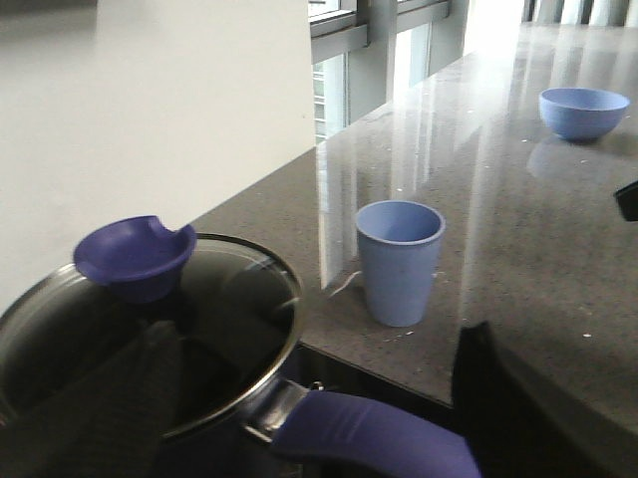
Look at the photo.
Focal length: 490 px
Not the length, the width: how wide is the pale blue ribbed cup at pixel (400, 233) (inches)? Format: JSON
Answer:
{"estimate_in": 2.7}
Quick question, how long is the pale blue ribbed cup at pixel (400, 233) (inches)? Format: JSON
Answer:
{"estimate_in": 4.8}
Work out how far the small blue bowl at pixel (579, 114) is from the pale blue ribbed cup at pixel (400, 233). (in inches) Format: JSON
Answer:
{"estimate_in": 21.4}
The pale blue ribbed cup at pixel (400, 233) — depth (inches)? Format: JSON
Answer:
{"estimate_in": 19.1}
